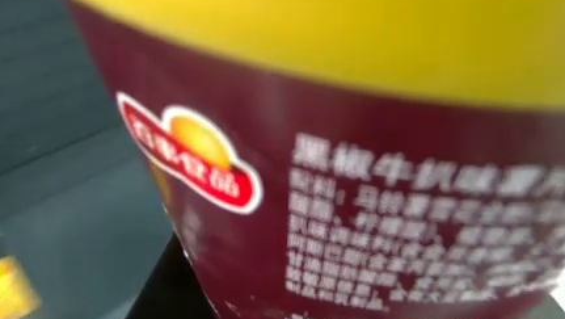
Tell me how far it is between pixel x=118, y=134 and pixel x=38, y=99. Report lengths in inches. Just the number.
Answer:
4
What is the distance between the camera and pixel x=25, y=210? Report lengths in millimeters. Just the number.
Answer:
410
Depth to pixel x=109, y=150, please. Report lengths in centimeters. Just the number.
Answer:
45
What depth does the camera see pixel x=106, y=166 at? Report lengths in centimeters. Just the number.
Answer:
46
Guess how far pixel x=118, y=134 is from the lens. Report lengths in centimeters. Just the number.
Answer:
45
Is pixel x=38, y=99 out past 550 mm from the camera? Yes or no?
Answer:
No.
